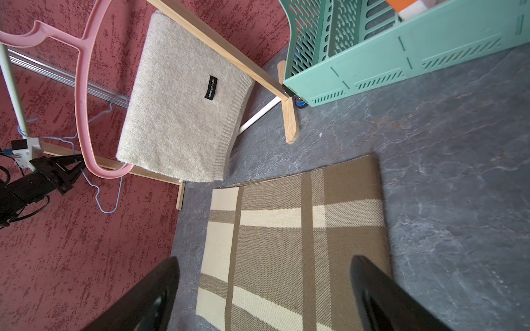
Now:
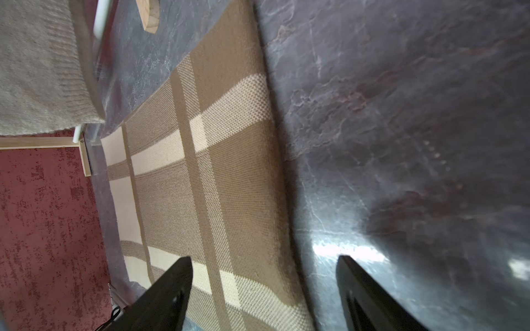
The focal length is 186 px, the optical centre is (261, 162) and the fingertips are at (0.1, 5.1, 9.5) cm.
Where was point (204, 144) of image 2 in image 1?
[323, 224]
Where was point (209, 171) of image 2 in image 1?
[324, 243]
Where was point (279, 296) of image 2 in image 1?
out of view
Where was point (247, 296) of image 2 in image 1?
out of view
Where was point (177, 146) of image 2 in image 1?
[295, 217]
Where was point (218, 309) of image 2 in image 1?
out of view
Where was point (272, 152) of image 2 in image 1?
[385, 247]
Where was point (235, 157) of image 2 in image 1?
[350, 241]
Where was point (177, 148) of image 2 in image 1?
[294, 219]
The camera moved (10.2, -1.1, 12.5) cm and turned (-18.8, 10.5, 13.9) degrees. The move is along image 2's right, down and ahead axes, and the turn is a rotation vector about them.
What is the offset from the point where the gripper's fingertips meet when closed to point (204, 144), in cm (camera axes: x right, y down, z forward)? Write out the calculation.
Match in image 1: (323, 224)
Lens distortion: small
With the camera's turn undone = (323, 224) rotated by (18.8, -10.5, -13.9) degrees = (290, 149)
Parallax in x = 290 - 204 = 86 px
Pixels from centre = 290 - 261 = 29 px
Depth = (focal length * move right - pixels from centre * move ahead) / parallax = (186 * 10.2 - 29 * 12.5) / 86 = (1897.2 - 362.5) / 86 = 1534.7 / 86 = 17.8 cm
Right of the camera = (x - centre x) * depth / focal length = (204 - 261) * 17.8 / 186 = -5.5 cm
Down from the camera = (y - centre y) * depth / focal length = (144 - 162) * 17.8 / 186 = -1.7 cm
From the fingertips = (right, down, depth) - fingertips = (-5.5, -1.7, 17.8) - (0.1, 5.1, 9.5) = (-5.6, -6.8, 8.3) cm
Between the fingers? no
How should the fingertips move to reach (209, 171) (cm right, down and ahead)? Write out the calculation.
Match in image 1: (324, 243)
Lens distortion: small
With the camera's turn undone = (324, 243) rotated by (18.8, -10.5, -13.9) degrees = (293, 164)
Parallax in x = 293 - 209 = 84 px
Pixels from centre = 293 - 261 = 32 px
Depth = (focal length * move right - pixels from centre * move ahead) / parallax = (186 * 10.2 - 32 * 12.5) / 84 = (1897.2 - 400) / 84 = 1497.2 / 84 = 17.8 cm
Right of the camera = (x - centre x) * depth / focal length = (209 - 261) * 17.8 / 186 = -5.0 cm
Down from the camera = (y - centre y) * depth / focal length = (171 - 162) * 17.8 / 186 = 0.9 cm
From the fingertips = (right, down, depth) - fingertips = (-5.0, 0.9, 17.8) - (0.1, 5.1, 9.5) = (-5.1, -4.2, 8.3) cm
Between the fingers? no
